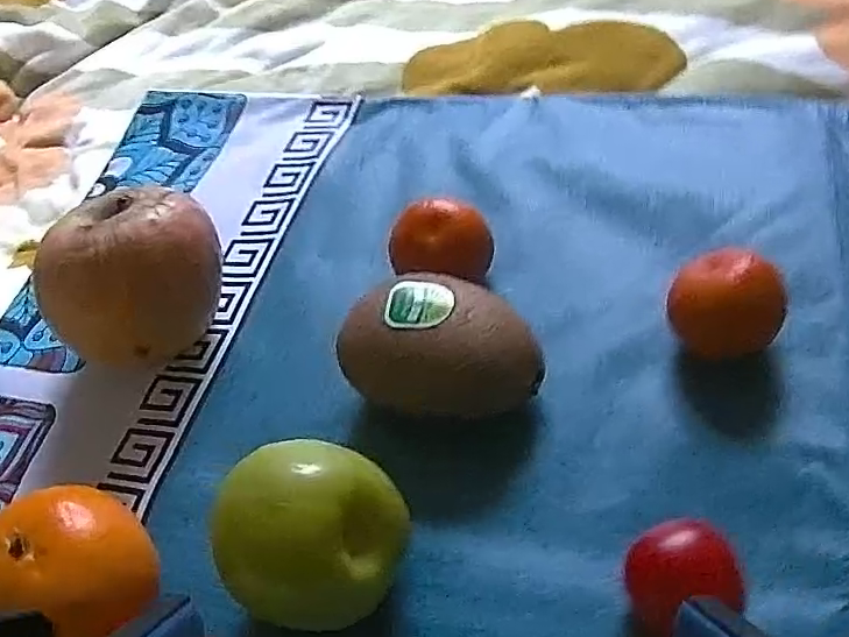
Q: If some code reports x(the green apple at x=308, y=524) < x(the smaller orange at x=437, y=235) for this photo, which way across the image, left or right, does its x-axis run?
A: right
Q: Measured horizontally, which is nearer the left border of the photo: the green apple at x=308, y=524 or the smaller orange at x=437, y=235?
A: the green apple
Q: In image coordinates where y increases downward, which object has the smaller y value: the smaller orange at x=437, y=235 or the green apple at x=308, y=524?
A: the smaller orange
